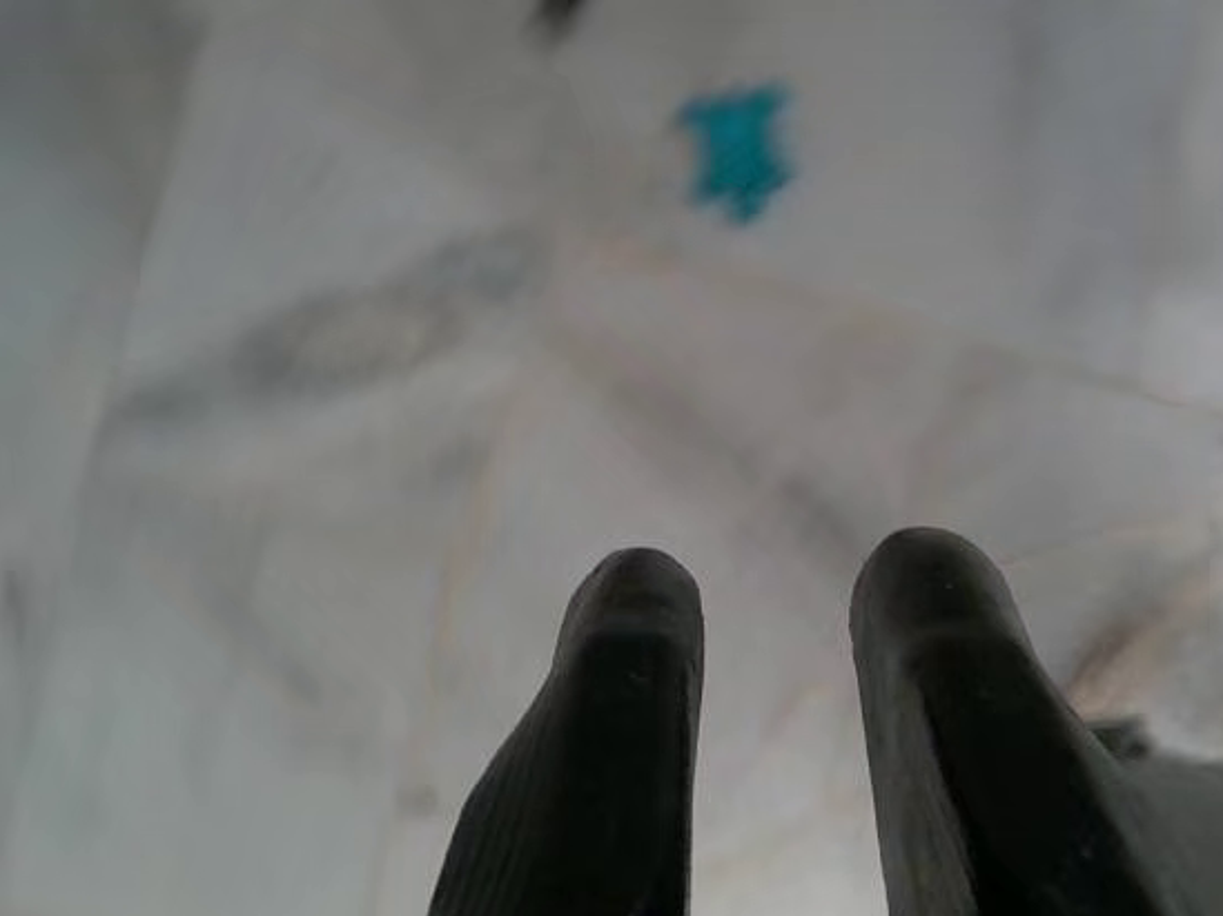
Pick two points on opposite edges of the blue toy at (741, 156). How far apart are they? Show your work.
True span ≈ 9.4 cm
Edge pixels: (730, 91), (753, 218)
Span in the image = √((753 - 730)² + (218 - 91)²) = 129 px
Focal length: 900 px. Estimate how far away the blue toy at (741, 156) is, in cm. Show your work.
Depth = focal length · true span / span in the image = 900 · 9.4 / 129 = 65.6 cm
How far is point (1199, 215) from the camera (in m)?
0.603
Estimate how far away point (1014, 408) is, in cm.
61.4
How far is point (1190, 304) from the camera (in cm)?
60.2
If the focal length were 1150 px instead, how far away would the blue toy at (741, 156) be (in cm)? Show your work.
Depth = focal length · true span / span in the image = 1150 · 9.4 / 129 = 83.8 cm
